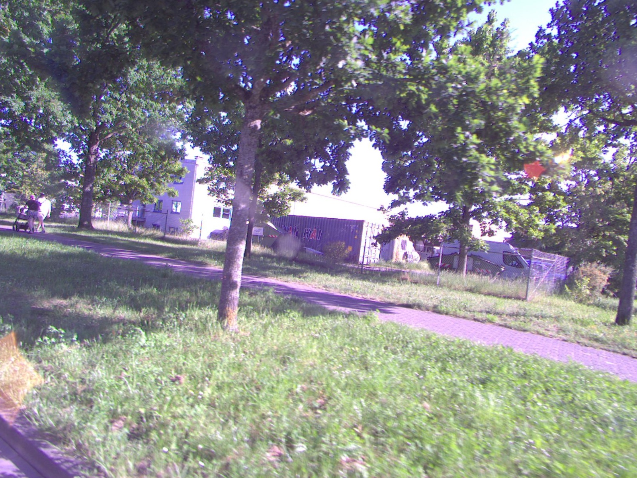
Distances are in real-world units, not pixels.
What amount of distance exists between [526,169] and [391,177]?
1102 centimetres

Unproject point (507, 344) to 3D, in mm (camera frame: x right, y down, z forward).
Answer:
(3034, 1628, 6139)

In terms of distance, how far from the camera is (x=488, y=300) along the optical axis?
1138 cm

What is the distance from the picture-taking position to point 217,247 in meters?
21.0

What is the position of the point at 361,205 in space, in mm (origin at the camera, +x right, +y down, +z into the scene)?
(5819, -4260, 52784)

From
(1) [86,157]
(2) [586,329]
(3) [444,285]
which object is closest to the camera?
(2) [586,329]

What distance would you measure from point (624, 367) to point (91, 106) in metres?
9.28

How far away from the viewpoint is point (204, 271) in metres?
11.2

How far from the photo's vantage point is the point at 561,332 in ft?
24.3

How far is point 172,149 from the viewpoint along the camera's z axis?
72.9 ft

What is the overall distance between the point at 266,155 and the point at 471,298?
722cm

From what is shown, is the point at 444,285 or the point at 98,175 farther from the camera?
the point at 98,175

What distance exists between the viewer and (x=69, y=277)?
837 centimetres

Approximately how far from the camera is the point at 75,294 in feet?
21.9

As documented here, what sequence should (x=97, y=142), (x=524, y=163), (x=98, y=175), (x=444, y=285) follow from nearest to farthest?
(x=524, y=163), (x=444, y=285), (x=97, y=142), (x=98, y=175)

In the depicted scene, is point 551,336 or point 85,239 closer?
point 551,336

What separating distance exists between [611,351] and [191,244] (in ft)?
65.3

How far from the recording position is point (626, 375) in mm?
5251

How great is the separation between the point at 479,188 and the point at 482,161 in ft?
1.04

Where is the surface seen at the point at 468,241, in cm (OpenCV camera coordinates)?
(506, 8, 1306)

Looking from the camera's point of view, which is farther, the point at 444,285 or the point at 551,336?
the point at 444,285

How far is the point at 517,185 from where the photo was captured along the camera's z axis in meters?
12.3

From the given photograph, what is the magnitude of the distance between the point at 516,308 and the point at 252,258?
10.7 meters
